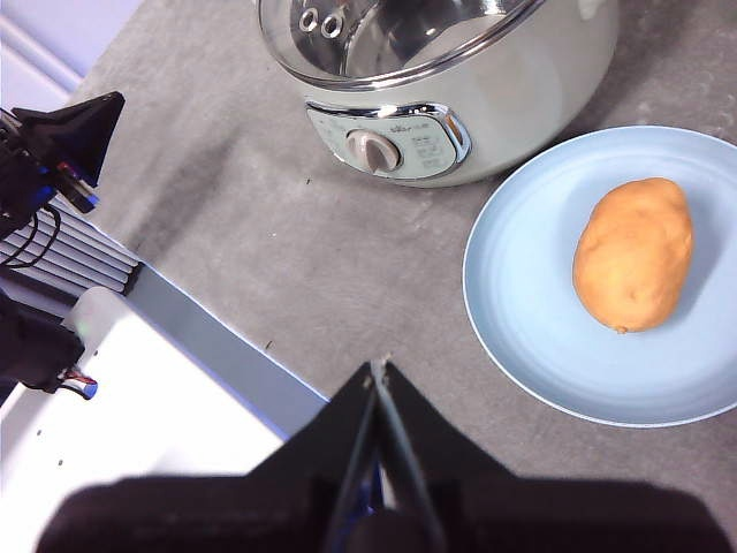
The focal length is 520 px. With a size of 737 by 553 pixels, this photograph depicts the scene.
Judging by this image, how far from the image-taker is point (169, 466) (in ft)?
1.461

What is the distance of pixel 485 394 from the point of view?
35.2cm

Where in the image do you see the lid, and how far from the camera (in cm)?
[380,39], 47.6 cm

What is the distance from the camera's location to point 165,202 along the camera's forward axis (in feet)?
1.868

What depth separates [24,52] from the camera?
120.2 centimetres

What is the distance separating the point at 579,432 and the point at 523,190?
0.563ft

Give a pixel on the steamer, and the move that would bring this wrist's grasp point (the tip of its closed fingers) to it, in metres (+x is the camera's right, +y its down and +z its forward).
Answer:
[461,104], offset (0.052, -0.132, 0.188)

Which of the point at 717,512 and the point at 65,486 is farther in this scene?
the point at 65,486

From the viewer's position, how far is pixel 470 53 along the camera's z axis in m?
0.296

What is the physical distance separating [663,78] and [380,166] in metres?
0.223

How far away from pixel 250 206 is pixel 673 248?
0.370 meters

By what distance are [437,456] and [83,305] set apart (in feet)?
1.925

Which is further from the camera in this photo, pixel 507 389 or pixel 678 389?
pixel 507 389

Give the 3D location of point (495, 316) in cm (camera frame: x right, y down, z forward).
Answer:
(8.2, 2.9, 36.2)

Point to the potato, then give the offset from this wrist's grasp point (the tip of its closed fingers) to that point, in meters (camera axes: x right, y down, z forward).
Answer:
(636,255), offset (0.143, -0.037, 0.155)

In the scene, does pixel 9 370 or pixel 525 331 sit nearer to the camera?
pixel 525 331

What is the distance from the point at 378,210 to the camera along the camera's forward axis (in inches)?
17.66

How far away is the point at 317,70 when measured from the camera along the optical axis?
1.169 feet

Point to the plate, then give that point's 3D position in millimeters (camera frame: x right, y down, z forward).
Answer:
(518, 312), at (98, 26, 359)

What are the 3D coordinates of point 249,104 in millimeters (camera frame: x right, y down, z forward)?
(-142, -189, 575)

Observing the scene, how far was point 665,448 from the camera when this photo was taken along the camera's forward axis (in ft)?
0.982
